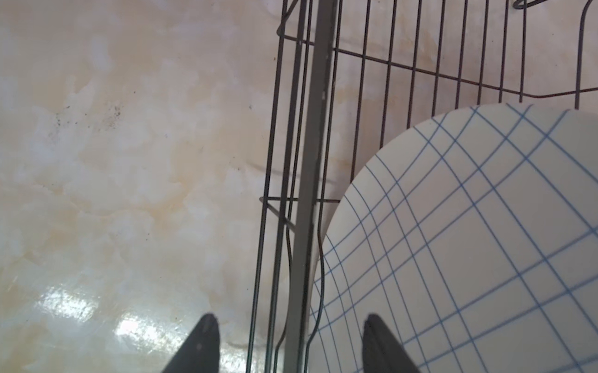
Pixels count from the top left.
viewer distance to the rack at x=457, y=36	31.2cm.
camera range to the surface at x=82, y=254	21.9cm.
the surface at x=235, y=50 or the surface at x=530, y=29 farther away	The surface at x=530, y=29.
